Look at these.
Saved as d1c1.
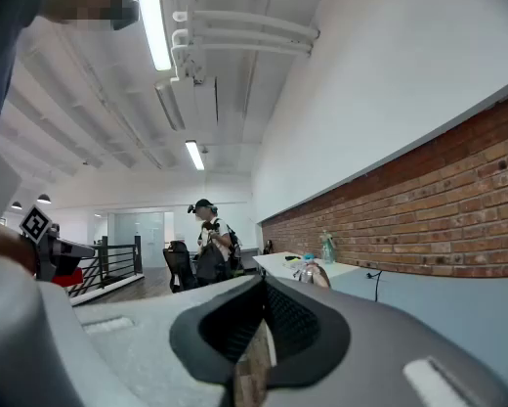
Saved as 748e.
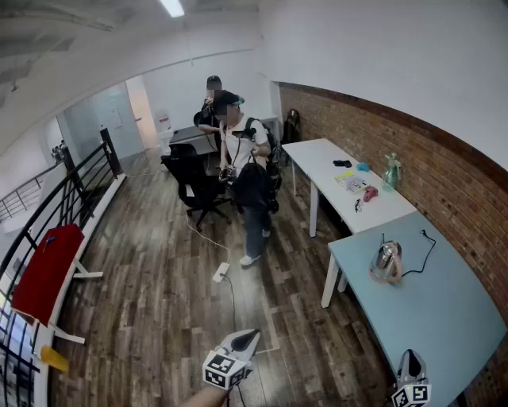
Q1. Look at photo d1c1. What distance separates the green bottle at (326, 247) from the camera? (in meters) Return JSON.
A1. {"answer_m": 1.2}

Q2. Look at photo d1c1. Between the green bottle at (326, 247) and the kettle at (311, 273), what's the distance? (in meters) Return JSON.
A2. {"answer_m": 0.8}

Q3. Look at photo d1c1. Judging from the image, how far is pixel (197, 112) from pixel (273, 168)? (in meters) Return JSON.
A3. {"answer_m": 1.3}

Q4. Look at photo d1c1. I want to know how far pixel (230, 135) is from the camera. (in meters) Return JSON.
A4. {"answer_m": 2.7}

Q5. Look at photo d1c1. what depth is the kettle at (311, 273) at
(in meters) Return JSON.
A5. {"answer_m": 0.5}

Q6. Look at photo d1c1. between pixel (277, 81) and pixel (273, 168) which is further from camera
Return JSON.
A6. {"answer": "pixel (273, 168)"}

